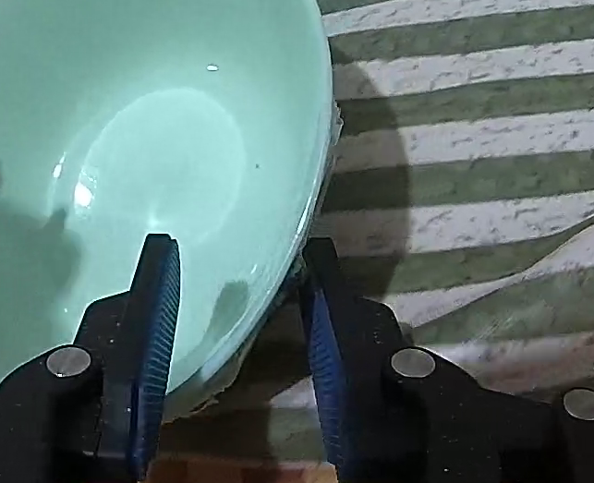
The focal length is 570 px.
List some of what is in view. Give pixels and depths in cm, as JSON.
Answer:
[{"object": "cloth", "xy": [480, 23], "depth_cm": 16.5}, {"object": "bowl", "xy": [120, 134], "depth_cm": 18.4}]

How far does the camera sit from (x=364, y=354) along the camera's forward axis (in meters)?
0.09

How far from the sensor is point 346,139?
0.16 metres

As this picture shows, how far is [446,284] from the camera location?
12.4cm

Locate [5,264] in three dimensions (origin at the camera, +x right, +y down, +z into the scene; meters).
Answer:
(-0.092, 0.011, 0.167)

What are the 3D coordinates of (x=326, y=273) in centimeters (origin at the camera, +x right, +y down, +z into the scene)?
(0.6, 0.6, 10.9)

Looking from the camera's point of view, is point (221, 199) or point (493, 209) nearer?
point (493, 209)

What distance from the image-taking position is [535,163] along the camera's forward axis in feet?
0.45

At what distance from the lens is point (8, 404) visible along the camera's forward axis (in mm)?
72

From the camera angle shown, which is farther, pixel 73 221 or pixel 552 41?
pixel 73 221

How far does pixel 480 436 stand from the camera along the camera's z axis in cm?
7.1

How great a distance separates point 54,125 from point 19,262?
0.167 ft

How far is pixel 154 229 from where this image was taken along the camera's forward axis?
16.9 cm

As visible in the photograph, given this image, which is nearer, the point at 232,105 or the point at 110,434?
the point at 110,434

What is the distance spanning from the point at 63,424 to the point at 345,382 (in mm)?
41

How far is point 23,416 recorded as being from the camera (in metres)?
0.07

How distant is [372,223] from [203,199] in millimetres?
51

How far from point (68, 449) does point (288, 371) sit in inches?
2.56
